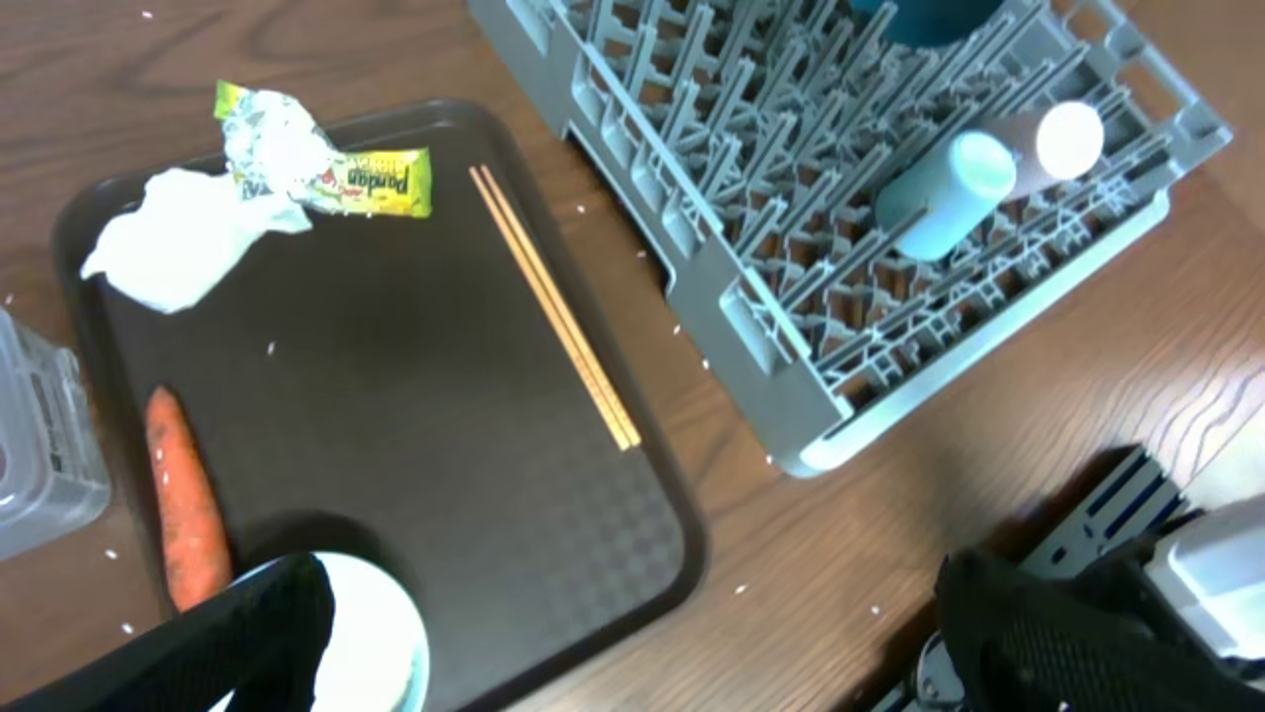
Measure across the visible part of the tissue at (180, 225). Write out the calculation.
Real span ≈ 7.4 cm
Opposite edges: (150, 181), (217, 281)
Span in pixels = sqrt((217 - 150)^2 + (281 - 181)^2) = 120 px
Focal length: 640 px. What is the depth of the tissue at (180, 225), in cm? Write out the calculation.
Depth = focal length * real span / span in pixels = 640 * 7.4 / 120 = 39.5 cm
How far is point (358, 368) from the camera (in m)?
0.417
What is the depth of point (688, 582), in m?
0.414
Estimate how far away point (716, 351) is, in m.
0.460
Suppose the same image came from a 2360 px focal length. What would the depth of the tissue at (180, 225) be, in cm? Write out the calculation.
Depth = focal length * real span / span in pixels = 2360 * 7.4 / 120 = 145.5 cm
